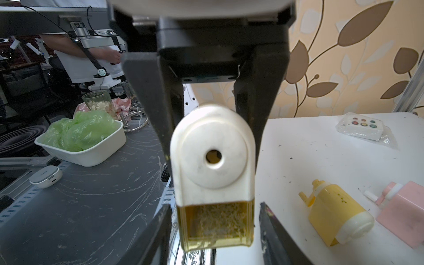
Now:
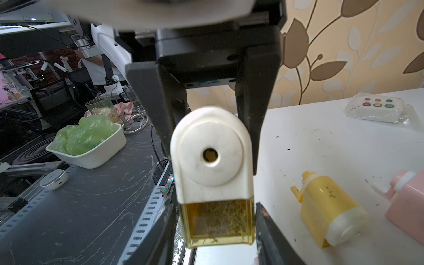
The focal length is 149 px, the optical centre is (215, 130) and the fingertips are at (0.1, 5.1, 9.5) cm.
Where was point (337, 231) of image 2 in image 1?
[349, 231]
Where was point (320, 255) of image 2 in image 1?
[327, 253]
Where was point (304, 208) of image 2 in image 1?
[314, 211]
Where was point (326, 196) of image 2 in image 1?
[339, 201]
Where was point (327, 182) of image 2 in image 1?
[337, 190]
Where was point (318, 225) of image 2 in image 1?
[328, 226]
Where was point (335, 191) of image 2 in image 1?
[346, 198]
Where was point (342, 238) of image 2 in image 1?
[351, 237]
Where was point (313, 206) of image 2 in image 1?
[325, 210]
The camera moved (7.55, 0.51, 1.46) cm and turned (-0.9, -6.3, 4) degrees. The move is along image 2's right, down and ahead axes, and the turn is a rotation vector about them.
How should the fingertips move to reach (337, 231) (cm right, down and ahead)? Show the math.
Same point in image 1: (349, 231)
Lens distortion: small
Corrected for the turn = (349, 231) rotated by (0.9, 6.3, -4) degrees = (388, 228)
Disparity in x = 388 - 337 = 51 px
Pixels from centre = 388 - 215 = 173 px
Depth = (focal length · move right - pixels from centre · move ahead) / disparity = (149 · 7.55 - 173 · 1.46) / 51 = (1124.95 - 252.58) / 51 = 872.37 / 51 = 17.1 cm
Right of the camera ≈ 14.1 cm
Down from the camera ≈ 10.9 cm
Offset = (right, down, depth) - fingertips = (14.1, 10.9, 17.1) - (0.1, 5.1, 9.5) = (14.0, 5.8, 7.6) cm
Would closing now pinch that exact spot? no
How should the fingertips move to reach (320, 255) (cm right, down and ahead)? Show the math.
Same point in image 1: (327, 253)
Lens distortion: small
Corrected for the turn = (327, 253) rotated by (0.9, 6.3, -4) degrees = (363, 252)
Disparity in x = 363 - 320 = 43 px
Pixels from centre = 363 - 215 = 148 px
Depth = (focal length · move right - pixels from centre · move ahead) / disparity = (149 · 7.55 - 148 · 1.46) / 43 = (1124.95 - 216.08) / 43 = 908.87 / 43 = 21.1 cm
Right of the camera ≈ 14.9 cm
Down from the camera ≈ 16.7 cm
Offset = (right, down, depth) - fingertips = (14.9, 16.7, 21.1) - (0.1, 5.1, 9.5) = (14.8, 11.6, 11.6) cm
Would closing now pinch that exact spot? no
